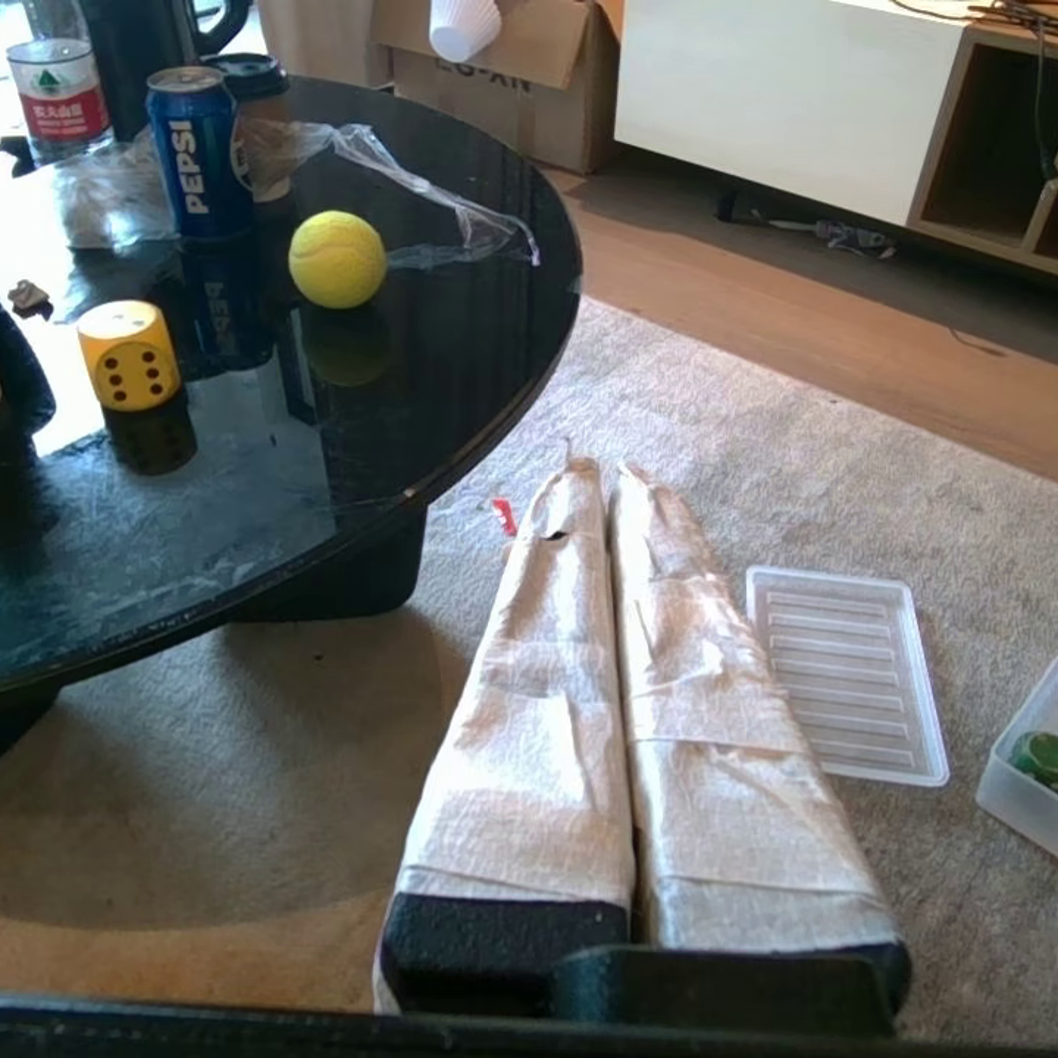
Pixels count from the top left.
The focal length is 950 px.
Suppose a radar at the camera lens pinged once. Would the echo off the yellow die seen at 122,325 arrive before the echo off the green die seen at 1044,754? Return JSON.

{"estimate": "yes"}

Were the wrist camera rolled upside down about its lens axis, would the green die seen at 1044,754 show up to the right or left of the yellow die seen at 122,325? Return JSON.

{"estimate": "left"}

Imagine arms parked at each side of the frame. Which arm, left or right, would need to stretch more to reach the green die seen at 1044,754? Return JSON.

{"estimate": "left"}

If the picture were flipped upside down, would the green die seen at 1044,754 be below the yellow die seen at 122,325? Return JSON.

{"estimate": "no"}

